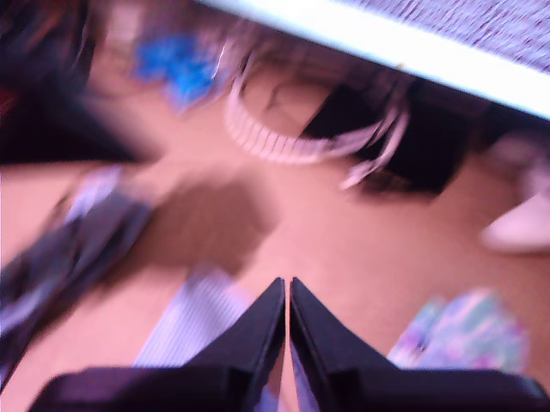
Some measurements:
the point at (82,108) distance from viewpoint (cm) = 19
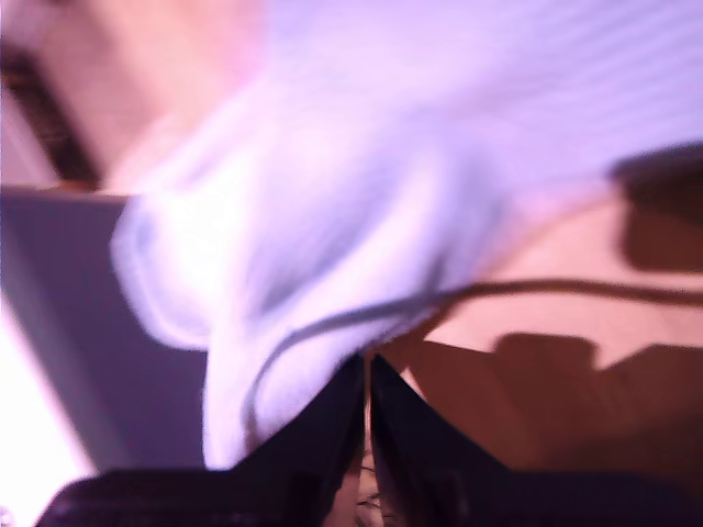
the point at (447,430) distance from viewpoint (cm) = 9
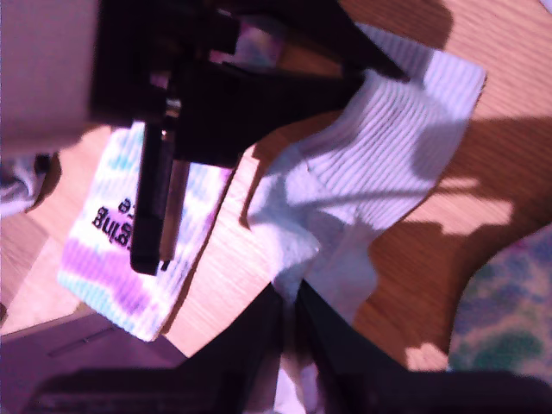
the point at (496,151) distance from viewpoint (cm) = 19
